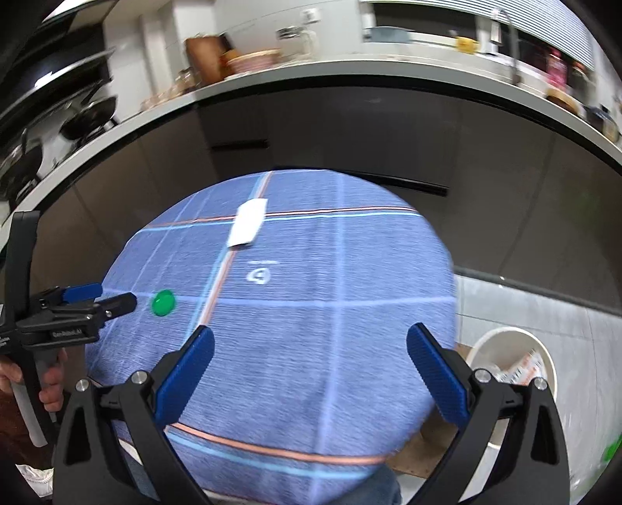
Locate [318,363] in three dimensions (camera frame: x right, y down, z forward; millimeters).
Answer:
(6, 95, 204)

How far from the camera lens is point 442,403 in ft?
0.220

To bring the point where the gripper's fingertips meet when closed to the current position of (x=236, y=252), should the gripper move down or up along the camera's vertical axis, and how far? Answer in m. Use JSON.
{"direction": "up", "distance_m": 0.045}

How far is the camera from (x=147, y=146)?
0.691 m

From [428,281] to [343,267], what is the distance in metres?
0.101

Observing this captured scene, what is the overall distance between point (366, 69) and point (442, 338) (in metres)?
0.704

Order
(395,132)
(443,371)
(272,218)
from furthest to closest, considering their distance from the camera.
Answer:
(395,132)
(272,218)
(443,371)

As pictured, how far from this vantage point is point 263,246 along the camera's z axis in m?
0.328

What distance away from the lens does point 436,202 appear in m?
0.746

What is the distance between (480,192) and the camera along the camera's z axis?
634mm

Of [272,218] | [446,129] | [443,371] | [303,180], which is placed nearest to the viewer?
[443,371]

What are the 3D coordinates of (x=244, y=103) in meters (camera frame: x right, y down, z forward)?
(-0.259, -0.595, 0.752)

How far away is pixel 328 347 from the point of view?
214mm

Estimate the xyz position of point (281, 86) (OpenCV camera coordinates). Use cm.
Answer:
(-10.5, -58.8, 65.5)

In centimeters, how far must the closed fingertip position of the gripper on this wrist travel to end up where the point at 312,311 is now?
11.8

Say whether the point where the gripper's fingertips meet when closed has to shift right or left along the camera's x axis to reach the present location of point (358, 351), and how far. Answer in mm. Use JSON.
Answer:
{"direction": "right", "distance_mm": 41}

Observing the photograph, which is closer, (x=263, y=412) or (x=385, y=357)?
(x=263, y=412)

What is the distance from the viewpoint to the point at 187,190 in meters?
0.951

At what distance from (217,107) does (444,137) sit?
34.12 inches

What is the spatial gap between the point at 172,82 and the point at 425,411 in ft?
5.846

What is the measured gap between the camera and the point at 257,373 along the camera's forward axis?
0.663ft

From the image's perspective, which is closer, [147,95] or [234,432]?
[234,432]

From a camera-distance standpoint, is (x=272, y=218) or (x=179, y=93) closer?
(x=272, y=218)

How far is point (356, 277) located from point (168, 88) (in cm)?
159.7

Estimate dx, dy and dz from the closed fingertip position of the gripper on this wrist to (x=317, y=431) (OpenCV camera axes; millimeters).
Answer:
(3, 101, 25)

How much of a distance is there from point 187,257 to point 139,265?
4.28 inches

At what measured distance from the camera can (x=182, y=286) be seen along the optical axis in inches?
11.52
